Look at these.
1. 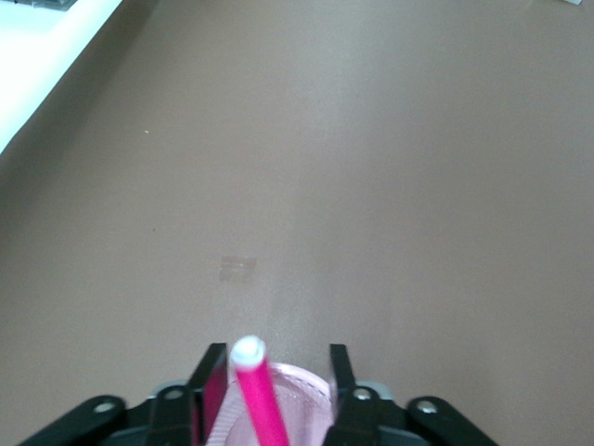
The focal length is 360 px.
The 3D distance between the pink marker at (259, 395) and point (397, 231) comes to 8 inches.
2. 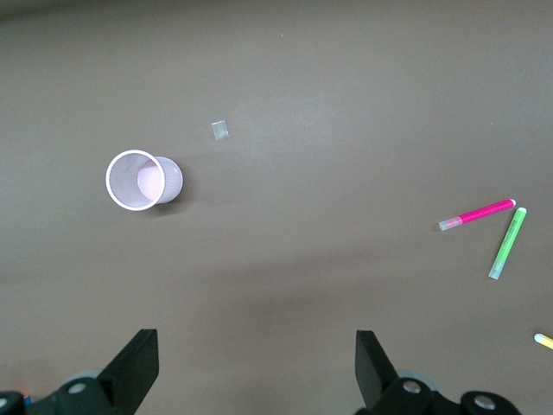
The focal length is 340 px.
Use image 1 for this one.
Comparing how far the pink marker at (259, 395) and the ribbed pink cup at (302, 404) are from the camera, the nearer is the pink marker.
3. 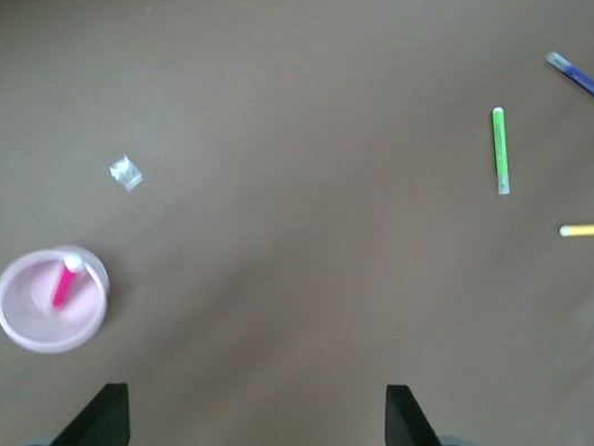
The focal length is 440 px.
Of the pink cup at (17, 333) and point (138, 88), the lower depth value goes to the pink cup at (17, 333).
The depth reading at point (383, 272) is 24 inches.
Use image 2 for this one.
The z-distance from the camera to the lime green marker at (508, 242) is 23 inches.
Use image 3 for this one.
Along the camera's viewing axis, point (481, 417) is 27 inches out.
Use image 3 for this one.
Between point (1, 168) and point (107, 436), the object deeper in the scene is point (1, 168).
